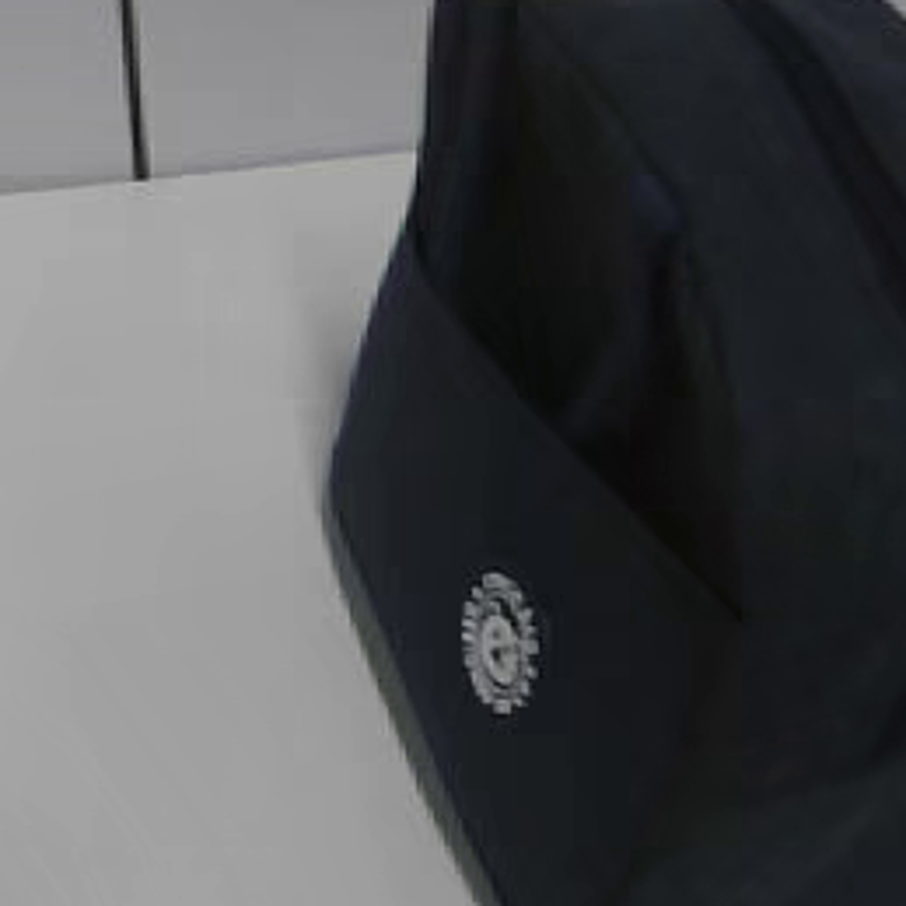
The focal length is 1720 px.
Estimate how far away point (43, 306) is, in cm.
63.0
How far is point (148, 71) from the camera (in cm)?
68.3
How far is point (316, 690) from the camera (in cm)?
47.9
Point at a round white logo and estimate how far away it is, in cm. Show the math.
Location: (501, 638)
Endpoints: (501, 575), (501, 715)
Size in the image = 715 − 575 = 140 px
Physical size ≈ 3.2 cm
Depth = focal length × physical size ÷ size in the image = 1720 × 3.2 ÷ 140 = 39.3 cm
